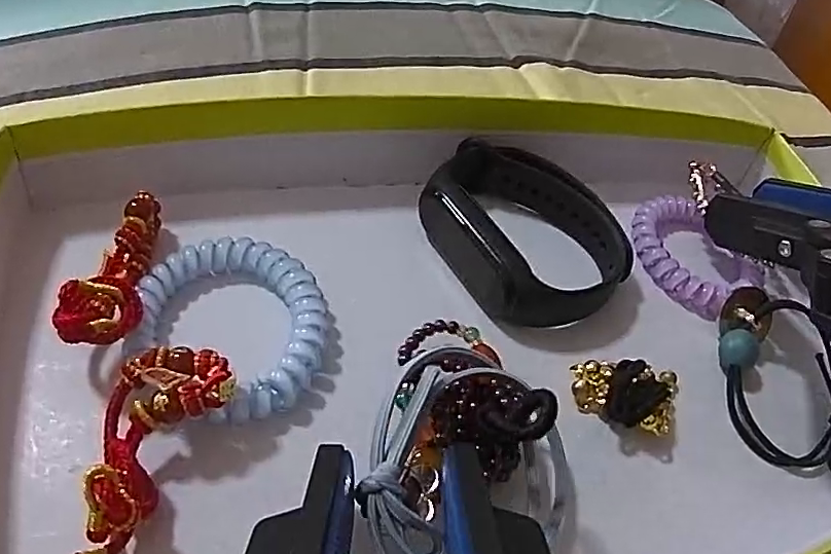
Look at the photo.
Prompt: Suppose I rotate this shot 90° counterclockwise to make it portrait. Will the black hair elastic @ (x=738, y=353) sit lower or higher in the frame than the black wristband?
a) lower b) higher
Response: b

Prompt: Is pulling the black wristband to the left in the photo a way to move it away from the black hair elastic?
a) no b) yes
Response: b

